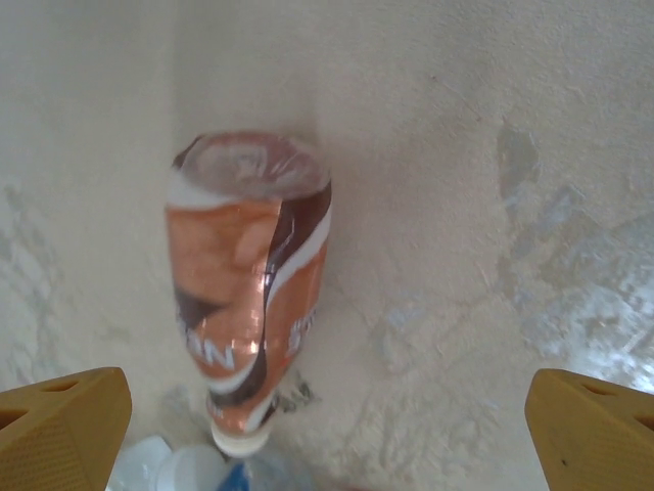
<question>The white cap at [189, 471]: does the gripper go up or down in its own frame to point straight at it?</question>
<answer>Down</answer>
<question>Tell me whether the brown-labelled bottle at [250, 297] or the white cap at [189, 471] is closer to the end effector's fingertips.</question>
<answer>The brown-labelled bottle</answer>
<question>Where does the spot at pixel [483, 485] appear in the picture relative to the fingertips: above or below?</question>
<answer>Below</answer>
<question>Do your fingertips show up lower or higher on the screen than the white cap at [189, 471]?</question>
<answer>Higher</answer>
